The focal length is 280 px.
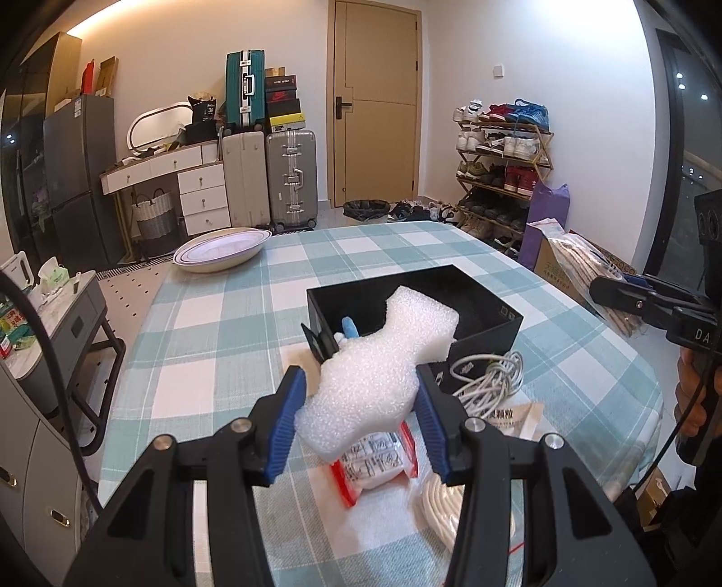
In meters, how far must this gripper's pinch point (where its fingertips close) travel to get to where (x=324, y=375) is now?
0.023

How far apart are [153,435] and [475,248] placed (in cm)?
64.7

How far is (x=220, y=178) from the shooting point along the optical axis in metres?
1.609

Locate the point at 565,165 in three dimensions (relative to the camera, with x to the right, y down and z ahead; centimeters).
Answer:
(119.3, -78.1, 113.8)

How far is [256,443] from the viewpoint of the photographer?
71 mm

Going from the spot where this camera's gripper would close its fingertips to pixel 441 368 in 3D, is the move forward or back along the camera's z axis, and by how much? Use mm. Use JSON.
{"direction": "forward", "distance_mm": 83}

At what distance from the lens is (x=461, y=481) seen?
64 millimetres

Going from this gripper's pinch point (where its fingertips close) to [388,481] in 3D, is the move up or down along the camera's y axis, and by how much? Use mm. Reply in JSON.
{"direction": "down", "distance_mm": 102}

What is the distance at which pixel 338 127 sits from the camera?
2.103 meters

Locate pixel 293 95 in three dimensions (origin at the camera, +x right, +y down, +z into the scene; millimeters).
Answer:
(-480, -1494, 1583)

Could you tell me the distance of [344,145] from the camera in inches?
87.36

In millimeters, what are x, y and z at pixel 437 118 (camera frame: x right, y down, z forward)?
(728, -1688, 2108)

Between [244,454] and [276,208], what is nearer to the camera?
[244,454]

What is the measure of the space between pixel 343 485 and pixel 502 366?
0.554 feet

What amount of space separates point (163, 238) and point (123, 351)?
44.61 inches

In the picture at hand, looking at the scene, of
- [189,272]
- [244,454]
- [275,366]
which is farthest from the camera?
[189,272]

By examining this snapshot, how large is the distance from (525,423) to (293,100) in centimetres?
218.6

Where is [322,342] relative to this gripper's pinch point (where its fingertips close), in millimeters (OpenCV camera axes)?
(-32, 2, 107)

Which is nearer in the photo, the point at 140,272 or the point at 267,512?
the point at 267,512

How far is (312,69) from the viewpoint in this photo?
1720 mm

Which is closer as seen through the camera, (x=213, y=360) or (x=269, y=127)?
(x=213, y=360)

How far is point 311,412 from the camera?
0.100 meters

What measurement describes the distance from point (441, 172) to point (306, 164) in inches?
50.46

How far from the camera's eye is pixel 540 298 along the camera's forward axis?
404 millimetres

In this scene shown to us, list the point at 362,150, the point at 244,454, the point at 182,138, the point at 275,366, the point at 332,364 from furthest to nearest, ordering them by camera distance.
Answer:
the point at 362,150, the point at 182,138, the point at 275,366, the point at 332,364, the point at 244,454

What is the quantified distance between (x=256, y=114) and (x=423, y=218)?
146.8 cm

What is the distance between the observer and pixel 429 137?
2.313 meters
